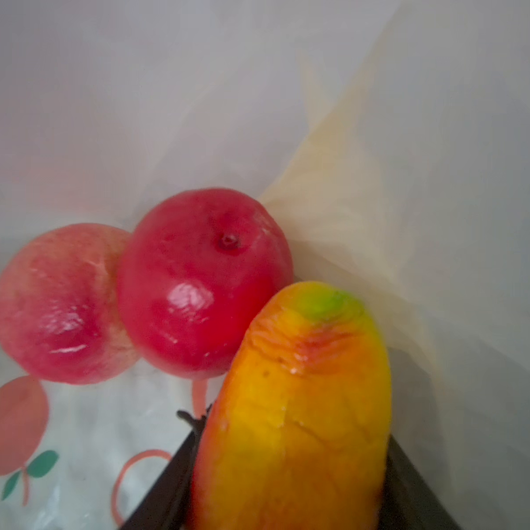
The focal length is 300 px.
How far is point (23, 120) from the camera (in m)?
0.251
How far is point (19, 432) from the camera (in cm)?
14.5
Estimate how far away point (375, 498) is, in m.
0.061
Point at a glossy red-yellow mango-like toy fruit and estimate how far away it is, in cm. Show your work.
Location: (302, 389)
Opposite edges: (215, 402), (391, 419)
Apparent size = √((391 − 215)² + (419 − 402)²) = 177 px
True size ≈ 4.1 cm
Distance from the camera = focal length × true size / apparent size = 300 × 4.1 / 177 = 6.9 cm
